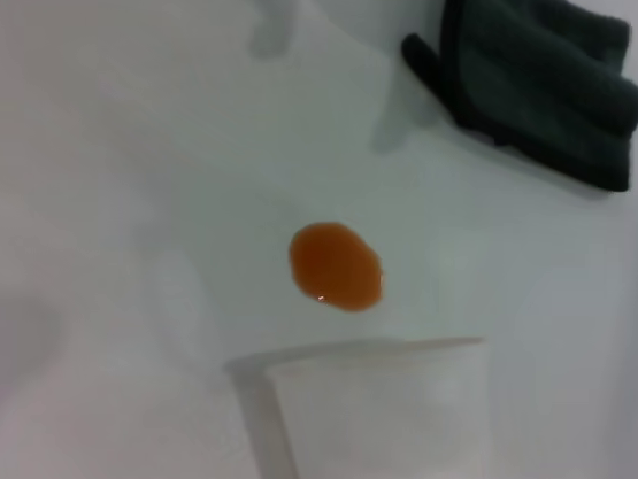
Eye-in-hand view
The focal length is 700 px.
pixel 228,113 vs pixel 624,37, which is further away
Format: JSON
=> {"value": "pixel 624,37"}
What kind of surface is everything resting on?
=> A smooth, whitish surface
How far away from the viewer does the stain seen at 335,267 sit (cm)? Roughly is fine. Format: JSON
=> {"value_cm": 28}
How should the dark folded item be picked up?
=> Pinch a raised fold of the fabric and lift it gently, keeping it clear of the wet spot.
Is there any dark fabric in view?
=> Yes, there is a folded dark cloth near the top right corner.
